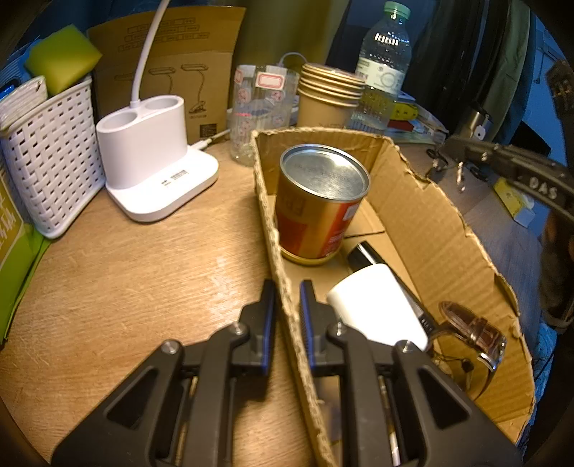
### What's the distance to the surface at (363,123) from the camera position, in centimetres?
Around 24.4 cm.

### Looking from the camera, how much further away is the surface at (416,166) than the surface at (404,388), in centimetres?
Around 27.0 cm.

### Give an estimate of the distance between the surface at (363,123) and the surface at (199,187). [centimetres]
Around 21.1 cm.

